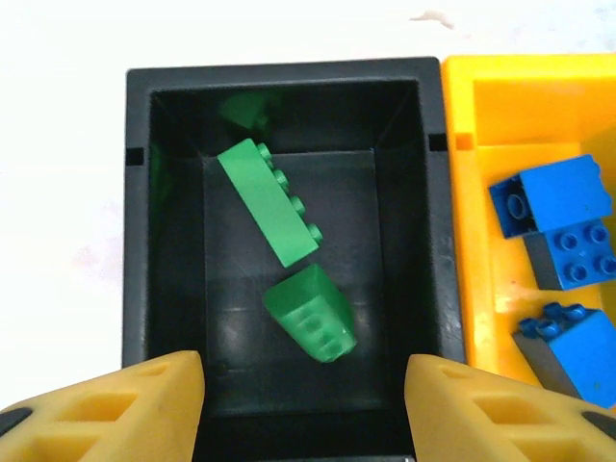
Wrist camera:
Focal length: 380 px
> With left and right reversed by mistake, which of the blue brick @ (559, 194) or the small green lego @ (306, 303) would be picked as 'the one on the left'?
the blue brick
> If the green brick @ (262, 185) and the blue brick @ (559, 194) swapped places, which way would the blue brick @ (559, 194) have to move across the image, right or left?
left
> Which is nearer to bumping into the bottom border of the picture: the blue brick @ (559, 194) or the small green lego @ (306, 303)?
the small green lego
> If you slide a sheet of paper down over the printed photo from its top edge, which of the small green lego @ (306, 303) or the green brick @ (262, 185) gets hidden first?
the green brick
